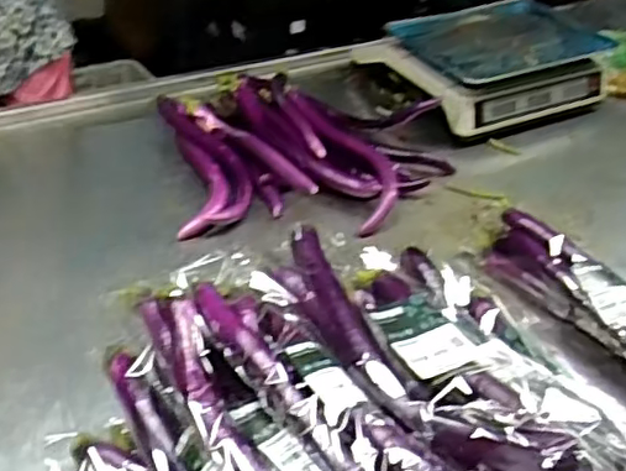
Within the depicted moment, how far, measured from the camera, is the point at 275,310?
0.63 meters

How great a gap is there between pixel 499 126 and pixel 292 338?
29.13 inches

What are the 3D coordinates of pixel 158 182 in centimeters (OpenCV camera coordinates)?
(-22.5, -7.7, 111.0)

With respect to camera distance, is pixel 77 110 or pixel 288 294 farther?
pixel 77 110

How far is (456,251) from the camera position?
974 mm

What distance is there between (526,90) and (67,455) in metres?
0.89

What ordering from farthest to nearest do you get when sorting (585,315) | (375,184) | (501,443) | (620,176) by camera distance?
(620,176)
(375,184)
(585,315)
(501,443)

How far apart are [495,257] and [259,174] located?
34.5 centimetres

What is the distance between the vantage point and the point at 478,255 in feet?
3.13

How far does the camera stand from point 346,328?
1.935ft

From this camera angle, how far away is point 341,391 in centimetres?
53.6

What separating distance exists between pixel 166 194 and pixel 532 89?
0.59m

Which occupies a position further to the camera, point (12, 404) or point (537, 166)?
point (537, 166)

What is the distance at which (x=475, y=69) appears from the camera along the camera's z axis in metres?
1.22

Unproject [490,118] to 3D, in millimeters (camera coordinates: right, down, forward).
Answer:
(274, -181, 1193)

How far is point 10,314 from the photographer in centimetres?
82.5

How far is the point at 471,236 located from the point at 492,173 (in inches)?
9.92

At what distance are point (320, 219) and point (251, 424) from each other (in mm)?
492

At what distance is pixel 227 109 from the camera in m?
1.22

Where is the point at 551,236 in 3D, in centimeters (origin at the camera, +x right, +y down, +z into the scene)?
(27.9, 0.2, 90.2)

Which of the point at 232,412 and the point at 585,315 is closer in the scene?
the point at 232,412

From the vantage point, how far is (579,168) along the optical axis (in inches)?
45.23

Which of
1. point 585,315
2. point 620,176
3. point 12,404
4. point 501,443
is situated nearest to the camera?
point 501,443
